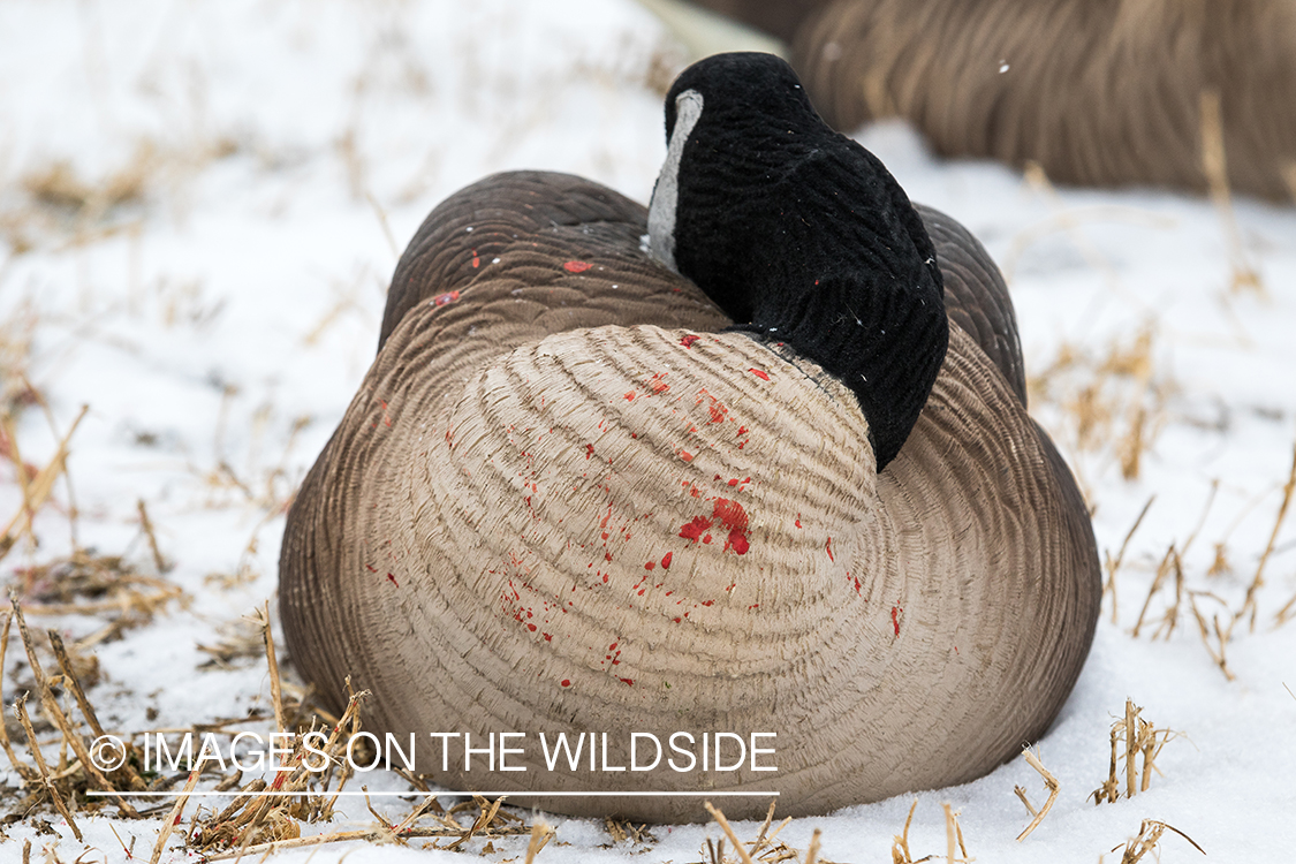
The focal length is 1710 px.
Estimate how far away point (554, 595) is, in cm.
59.1
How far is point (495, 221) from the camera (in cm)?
71.1
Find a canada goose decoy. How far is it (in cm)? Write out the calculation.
Pixel: (695, 489)
Endpoints: (307, 482), (1077, 495)
Size in pixels = √((1077 − 307)² + (495 − 482)²) = 770 px
Physical size ≈ 28.0 cm
Distance = focal length × physical size / size in pixels = 1710 × 28.0 / 770 = 62.2 cm
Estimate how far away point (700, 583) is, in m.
0.584
